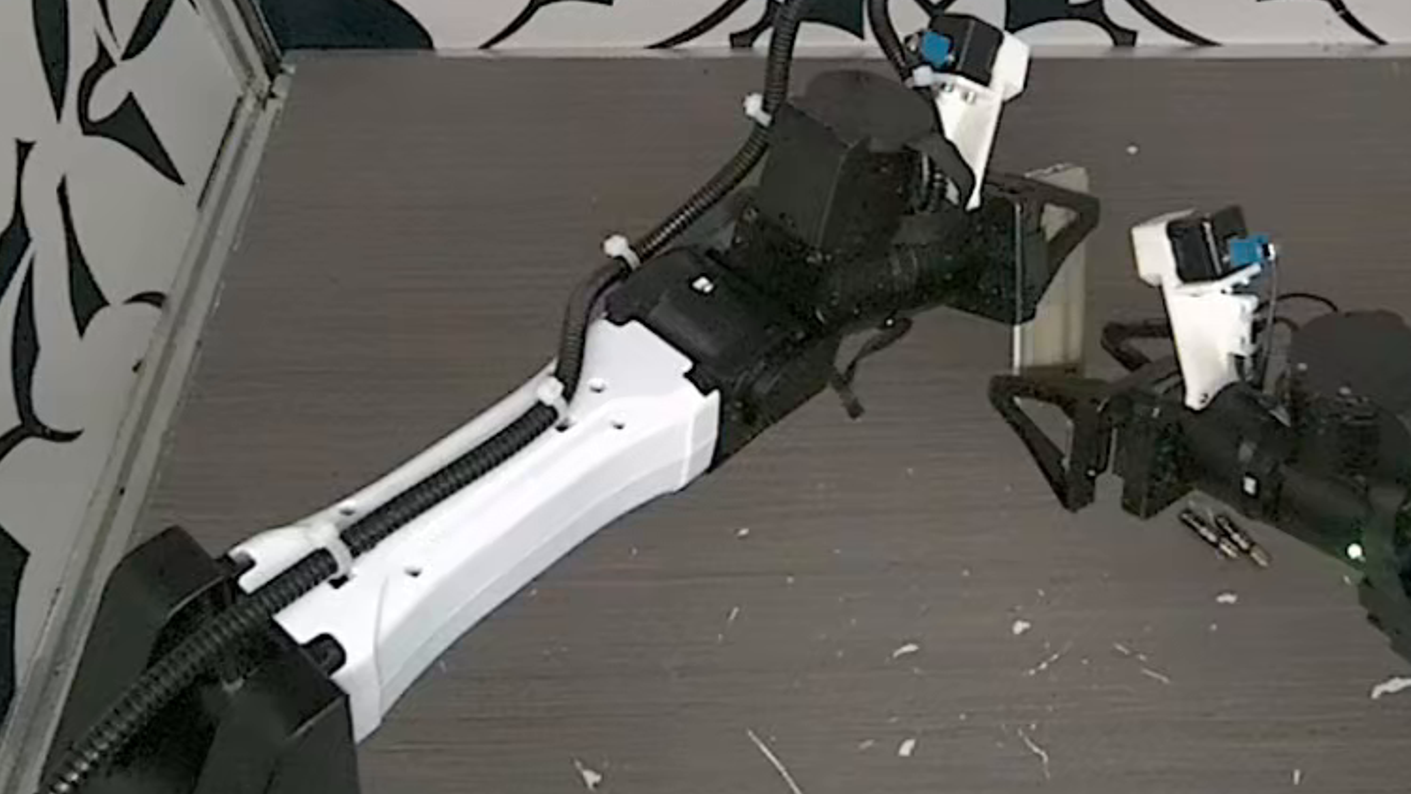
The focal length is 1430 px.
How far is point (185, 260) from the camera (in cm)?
115.9
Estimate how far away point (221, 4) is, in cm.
118.3
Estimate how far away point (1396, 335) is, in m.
0.600
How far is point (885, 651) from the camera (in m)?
0.901
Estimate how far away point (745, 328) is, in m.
0.579
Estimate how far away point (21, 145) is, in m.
0.947
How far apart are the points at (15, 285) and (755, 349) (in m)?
0.637
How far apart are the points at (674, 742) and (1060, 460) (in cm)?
33.7
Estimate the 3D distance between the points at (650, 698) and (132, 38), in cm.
64.1
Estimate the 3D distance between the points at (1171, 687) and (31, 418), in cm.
77.0
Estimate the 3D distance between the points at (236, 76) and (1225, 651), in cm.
94.1
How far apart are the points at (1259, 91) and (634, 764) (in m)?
0.743
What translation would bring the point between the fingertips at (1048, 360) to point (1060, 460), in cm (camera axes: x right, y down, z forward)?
-0.2, 4.3, -6.2
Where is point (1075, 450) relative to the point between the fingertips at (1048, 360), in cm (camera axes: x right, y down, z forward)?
0.1, 3.3, -9.3
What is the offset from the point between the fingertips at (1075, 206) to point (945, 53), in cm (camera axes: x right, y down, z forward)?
-7.5, -7.3, -9.2
